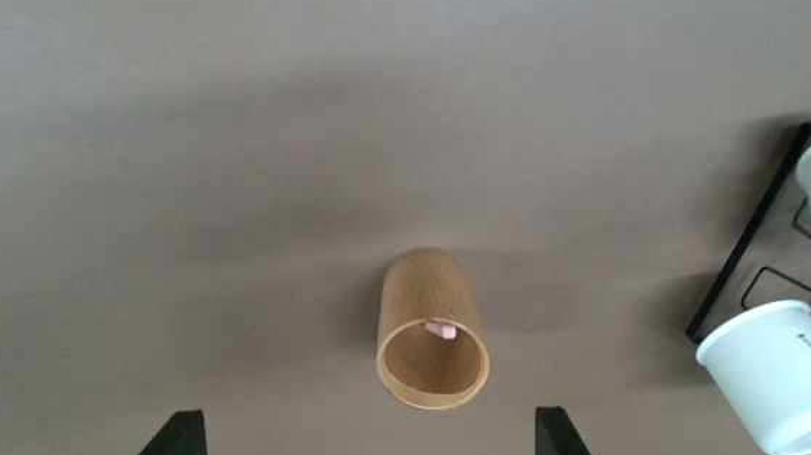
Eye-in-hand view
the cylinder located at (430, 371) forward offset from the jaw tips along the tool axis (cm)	28.7
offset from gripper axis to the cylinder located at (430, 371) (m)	0.030 right, 0.106 down
